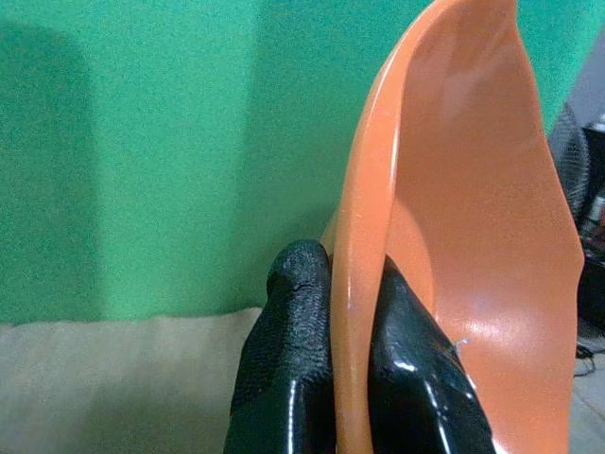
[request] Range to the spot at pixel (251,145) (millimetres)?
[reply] 290 millimetres
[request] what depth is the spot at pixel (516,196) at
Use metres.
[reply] 0.179 metres
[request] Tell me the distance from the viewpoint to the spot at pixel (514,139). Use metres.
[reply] 0.165 metres
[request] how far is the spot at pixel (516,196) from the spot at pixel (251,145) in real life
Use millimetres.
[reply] 184 millimetres
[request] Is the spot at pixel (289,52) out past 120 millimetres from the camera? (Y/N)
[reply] Y
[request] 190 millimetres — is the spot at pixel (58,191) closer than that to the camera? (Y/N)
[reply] N
